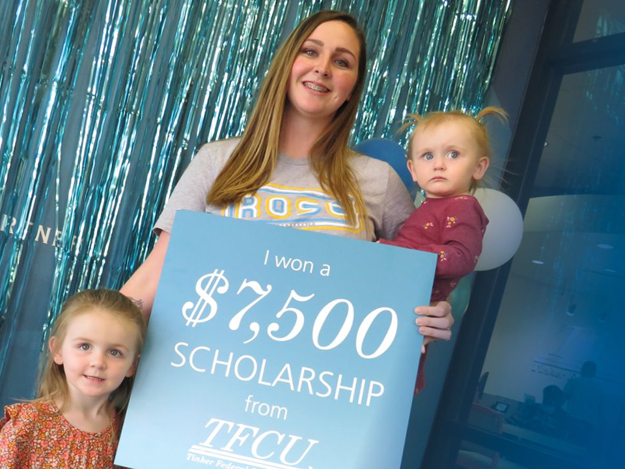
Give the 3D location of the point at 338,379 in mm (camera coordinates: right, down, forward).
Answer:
(49, 274, 1348)

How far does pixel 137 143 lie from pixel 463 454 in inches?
79.1

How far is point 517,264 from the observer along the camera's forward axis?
3219 millimetres

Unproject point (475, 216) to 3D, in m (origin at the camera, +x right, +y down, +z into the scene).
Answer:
(0.35, -0.04, 1.53)

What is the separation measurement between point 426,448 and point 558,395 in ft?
2.50

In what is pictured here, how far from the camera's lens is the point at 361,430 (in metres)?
1.34

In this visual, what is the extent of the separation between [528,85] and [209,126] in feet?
5.86

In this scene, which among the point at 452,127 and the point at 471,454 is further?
the point at 471,454

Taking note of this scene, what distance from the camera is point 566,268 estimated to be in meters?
2.99

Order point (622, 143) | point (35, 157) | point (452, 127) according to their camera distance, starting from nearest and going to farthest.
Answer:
point (452, 127) → point (35, 157) → point (622, 143)

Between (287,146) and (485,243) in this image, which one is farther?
(485,243)

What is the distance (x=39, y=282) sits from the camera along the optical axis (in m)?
2.22

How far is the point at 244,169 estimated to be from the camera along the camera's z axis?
1615mm

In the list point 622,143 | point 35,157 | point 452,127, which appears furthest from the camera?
point 622,143

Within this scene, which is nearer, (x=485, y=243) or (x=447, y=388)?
(x=485, y=243)

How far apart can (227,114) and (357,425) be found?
58.6 inches

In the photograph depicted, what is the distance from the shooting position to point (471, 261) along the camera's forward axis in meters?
1.47

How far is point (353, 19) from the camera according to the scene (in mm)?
1753

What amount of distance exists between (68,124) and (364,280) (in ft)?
4.17

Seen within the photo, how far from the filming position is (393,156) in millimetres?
2078

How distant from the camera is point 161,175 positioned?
2.40 metres

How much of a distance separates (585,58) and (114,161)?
2210 mm

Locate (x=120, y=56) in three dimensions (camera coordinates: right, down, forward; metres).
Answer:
(-0.62, -0.57, 2.29)
